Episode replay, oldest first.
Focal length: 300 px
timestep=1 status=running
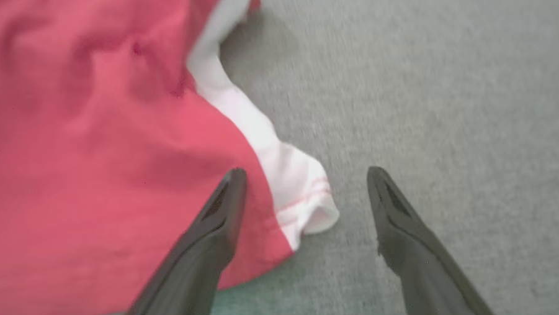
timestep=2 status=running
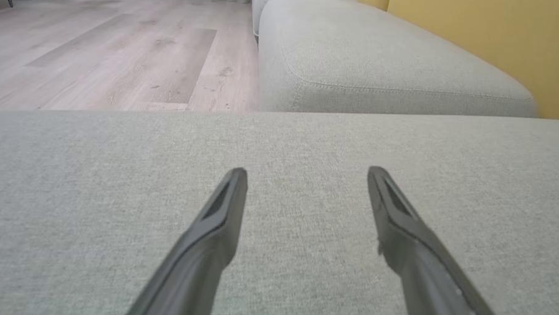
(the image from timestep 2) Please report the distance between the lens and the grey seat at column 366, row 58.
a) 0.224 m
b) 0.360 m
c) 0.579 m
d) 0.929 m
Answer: c
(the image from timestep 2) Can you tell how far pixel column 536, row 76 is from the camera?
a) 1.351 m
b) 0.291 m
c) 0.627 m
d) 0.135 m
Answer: c
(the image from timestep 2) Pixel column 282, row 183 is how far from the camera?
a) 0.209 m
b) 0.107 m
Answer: a
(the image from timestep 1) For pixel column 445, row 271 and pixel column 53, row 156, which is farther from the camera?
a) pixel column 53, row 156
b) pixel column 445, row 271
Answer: a
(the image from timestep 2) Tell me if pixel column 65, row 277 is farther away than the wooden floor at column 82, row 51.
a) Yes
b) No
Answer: b
